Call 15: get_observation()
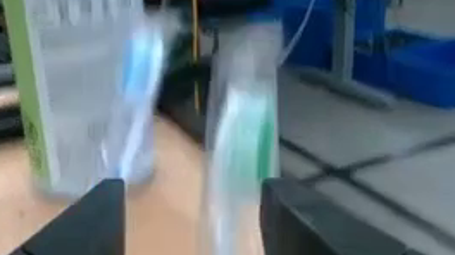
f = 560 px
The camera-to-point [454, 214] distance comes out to 201 cm.
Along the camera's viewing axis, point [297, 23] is 340 cm out.
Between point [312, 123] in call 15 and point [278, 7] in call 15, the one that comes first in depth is point [312, 123] in call 15.
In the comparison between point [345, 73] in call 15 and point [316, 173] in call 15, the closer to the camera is point [316, 173] in call 15.
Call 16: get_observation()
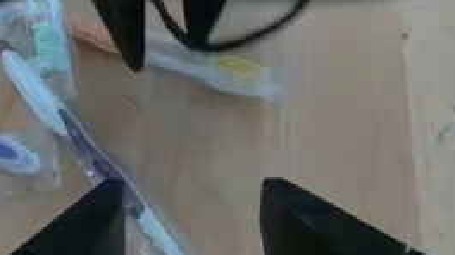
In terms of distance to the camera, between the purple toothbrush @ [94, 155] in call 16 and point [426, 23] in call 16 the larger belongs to point [426, 23] in call 16.
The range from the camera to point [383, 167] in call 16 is 26 cm.
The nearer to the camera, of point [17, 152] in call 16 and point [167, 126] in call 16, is point [17, 152] in call 16.
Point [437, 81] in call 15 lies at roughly 291 cm from the camera.
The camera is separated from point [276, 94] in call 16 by 28 cm.
